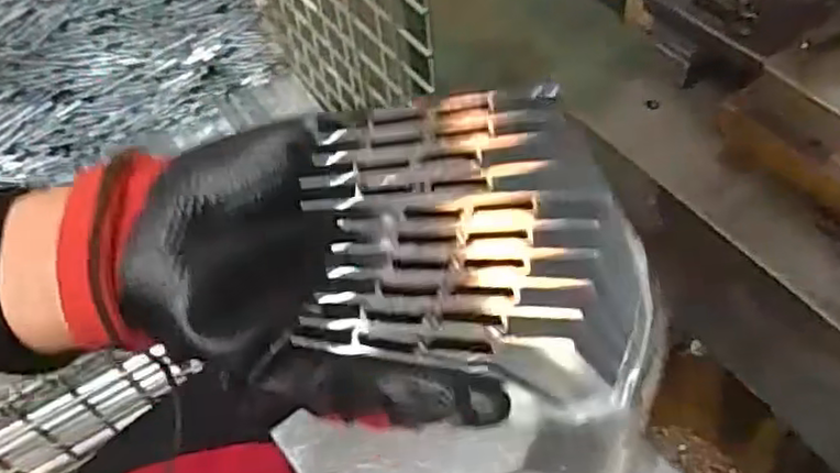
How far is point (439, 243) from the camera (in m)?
0.213
